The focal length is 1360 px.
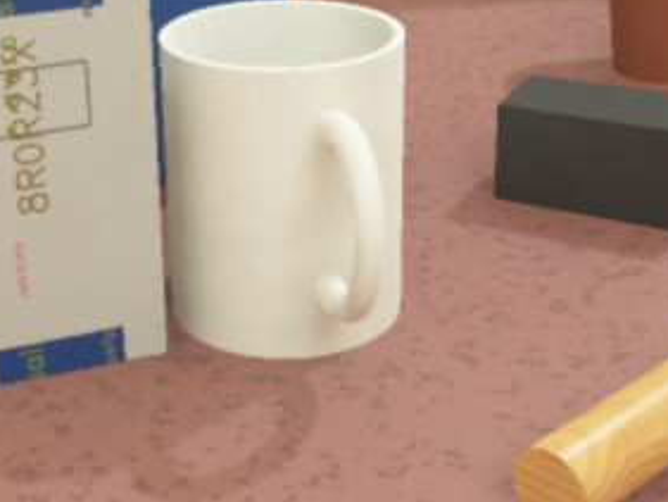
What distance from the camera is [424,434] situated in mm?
436

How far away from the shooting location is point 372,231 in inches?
16.58

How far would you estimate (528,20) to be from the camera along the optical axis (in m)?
0.847

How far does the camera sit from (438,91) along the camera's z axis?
727 millimetres

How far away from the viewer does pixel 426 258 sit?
54.7 cm

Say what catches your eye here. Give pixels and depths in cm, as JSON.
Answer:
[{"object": "mug", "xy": [284, 174], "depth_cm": 44.6}, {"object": "box", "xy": [607, 151], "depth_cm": 56.8}]
